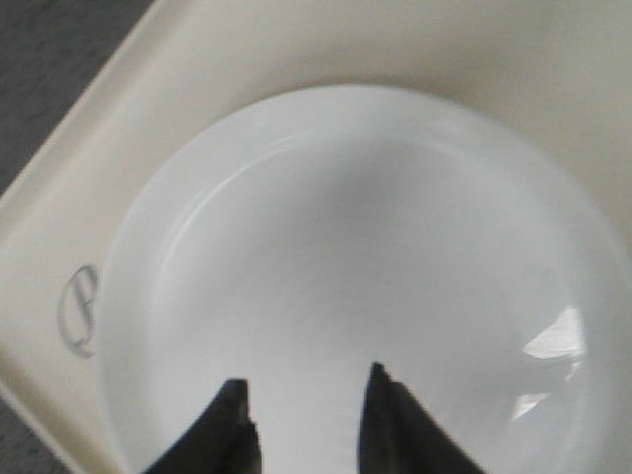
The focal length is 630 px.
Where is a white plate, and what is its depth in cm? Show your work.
Position in the image: (338, 229)
Endpoints: (114, 427), (623, 253)
Size in pixels = √((623 - 114)² + (427 - 253)²) = 538 px
Actual size ≈ 18.5 cm
Distance = focal length × actual size / size in pixels = 630 × 18.5 / 538 = 21.7 cm
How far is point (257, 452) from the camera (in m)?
0.123
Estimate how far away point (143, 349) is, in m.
0.228
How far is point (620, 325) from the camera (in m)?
0.200
